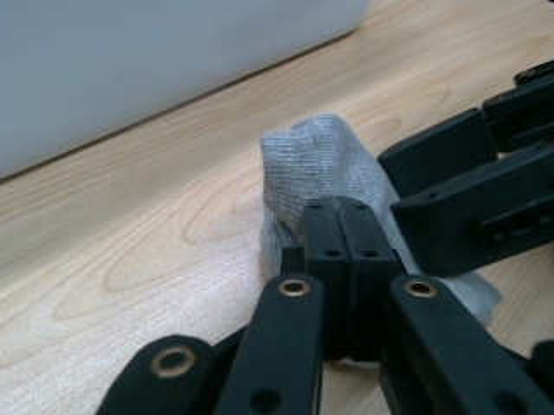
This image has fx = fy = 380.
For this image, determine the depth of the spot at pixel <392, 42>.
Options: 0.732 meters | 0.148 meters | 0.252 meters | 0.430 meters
0.252 meters
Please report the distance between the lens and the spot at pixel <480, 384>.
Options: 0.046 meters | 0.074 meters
0.046 meters
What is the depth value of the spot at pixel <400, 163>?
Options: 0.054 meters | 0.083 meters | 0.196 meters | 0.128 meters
0.128 meters
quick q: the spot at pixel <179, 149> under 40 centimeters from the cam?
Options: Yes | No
Yes
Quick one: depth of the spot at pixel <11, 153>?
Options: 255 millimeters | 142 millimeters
142 millimeters
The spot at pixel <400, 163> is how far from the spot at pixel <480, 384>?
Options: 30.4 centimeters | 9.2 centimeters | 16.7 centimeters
9.2 centimeters
